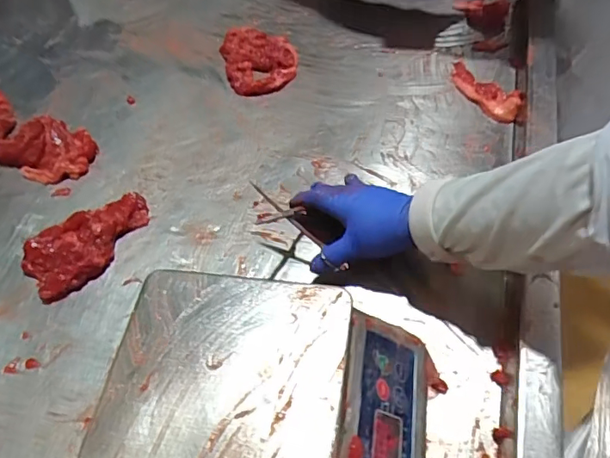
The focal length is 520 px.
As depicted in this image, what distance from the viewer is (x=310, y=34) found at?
83.8 centimetres

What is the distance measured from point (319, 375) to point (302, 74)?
517 mm

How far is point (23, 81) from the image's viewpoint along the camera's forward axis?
31.44 inches

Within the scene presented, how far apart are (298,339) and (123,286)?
0.28 m

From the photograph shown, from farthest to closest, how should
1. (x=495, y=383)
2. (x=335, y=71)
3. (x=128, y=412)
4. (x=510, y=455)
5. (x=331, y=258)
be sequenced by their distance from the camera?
(x=335, y=71)
(x=331, y=258)
(x=495, y=383)
(x=510, y=455)
(x=128, y=412)

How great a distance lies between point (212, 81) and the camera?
0.80 meters

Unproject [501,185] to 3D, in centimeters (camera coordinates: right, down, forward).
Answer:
(17.5, -3.9, 46.4)

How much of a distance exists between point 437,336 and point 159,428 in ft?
0.98

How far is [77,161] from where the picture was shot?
0.70 metres

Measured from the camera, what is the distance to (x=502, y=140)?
2.286 ft

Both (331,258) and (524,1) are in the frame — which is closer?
(331,258)

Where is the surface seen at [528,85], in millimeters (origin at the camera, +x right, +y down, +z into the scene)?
(306, -196, 709)

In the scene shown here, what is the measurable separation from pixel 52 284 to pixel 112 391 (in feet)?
0.79

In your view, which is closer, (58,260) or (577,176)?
(577,176)

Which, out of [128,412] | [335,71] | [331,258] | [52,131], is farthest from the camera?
[335,71]

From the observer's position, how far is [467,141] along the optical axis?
695 millimetres

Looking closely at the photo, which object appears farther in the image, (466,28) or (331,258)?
(466,28)

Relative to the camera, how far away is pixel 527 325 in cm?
50.8

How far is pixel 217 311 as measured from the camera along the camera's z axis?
44.7 centimetres

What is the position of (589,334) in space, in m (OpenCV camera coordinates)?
(0.666, 0.247, 1.214)

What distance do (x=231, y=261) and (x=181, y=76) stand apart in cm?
34.3

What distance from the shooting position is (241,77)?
78.3 centimetres

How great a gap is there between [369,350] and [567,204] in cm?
20.4
